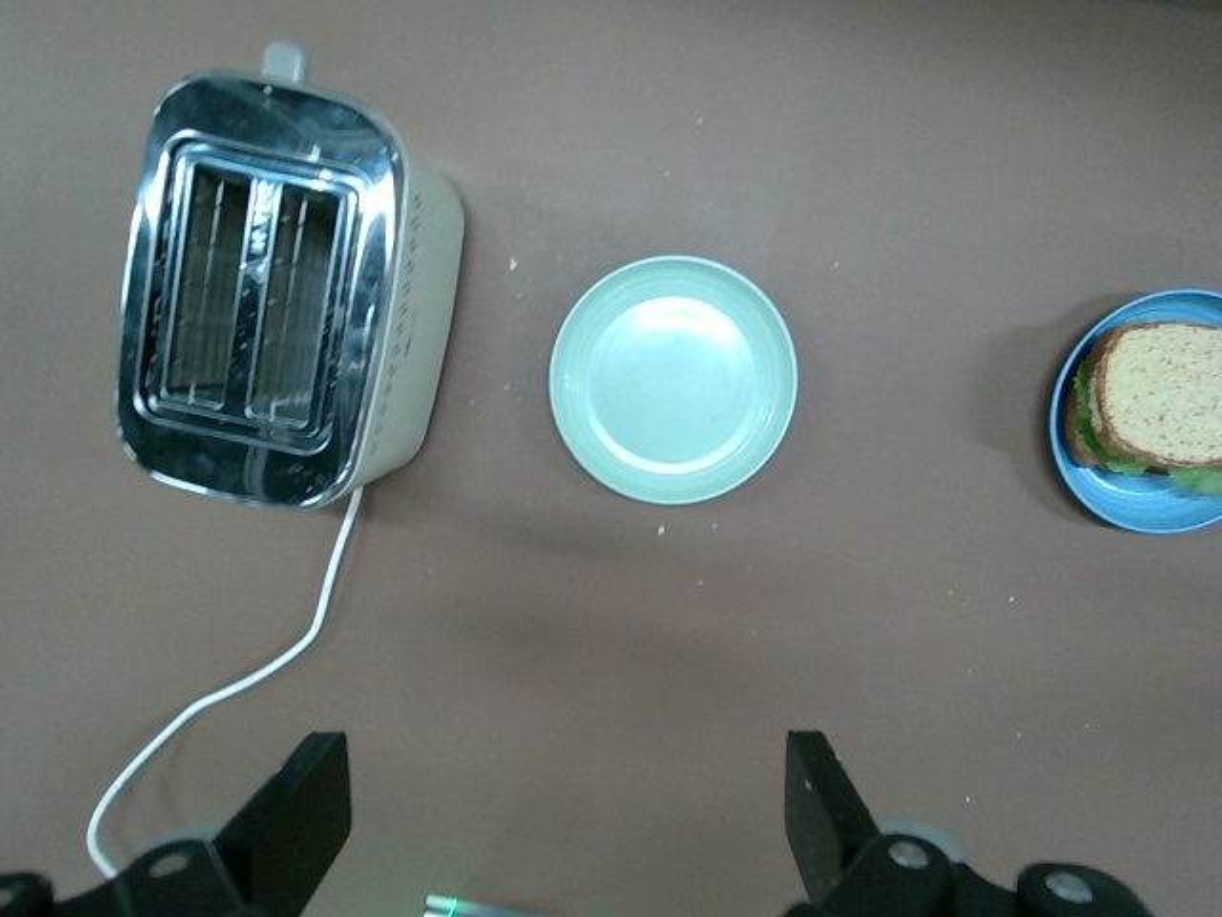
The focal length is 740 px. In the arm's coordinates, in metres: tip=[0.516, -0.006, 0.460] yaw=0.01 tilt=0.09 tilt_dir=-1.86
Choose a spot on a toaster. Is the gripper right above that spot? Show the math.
Toaster: pixel (294, 247)
Spot straight below the gripper: (619, 446)
Error right in the image ≈ -0.190 m
Error up in the image ≈ 0.148 m
Image right, in the arm's axes = (cos(yaw), sin(yaw)) = (cos(0.01), sin(0.01)) = (1.000, 0.010)
Image up, in the arm's axes = (-sin(yaw), cos(yaw)) = (-0.010, 1.000)
Move = error right * image right + error up * image up = -0.190 * (1.000, 0.010) + 0.148 * (-0.010, 1.000) = (-0.191, 0.146) m
New position = tip + move = (0.516, -0.006) + (-0.191, 0.146) = (0.325, 0.140) m
Distance to move = sqrt((-0.191)^2 + 0.146^2) = 0.240 m
Lined up (within 0.02 m)? 0.240 >= 0.02, so no
